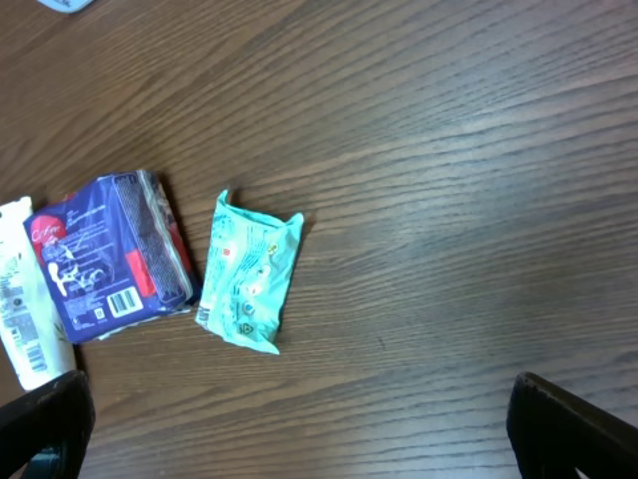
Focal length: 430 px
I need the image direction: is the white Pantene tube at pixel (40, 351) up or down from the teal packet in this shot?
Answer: Down.
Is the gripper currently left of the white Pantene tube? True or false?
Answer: False.
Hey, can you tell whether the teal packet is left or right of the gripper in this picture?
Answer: Left.
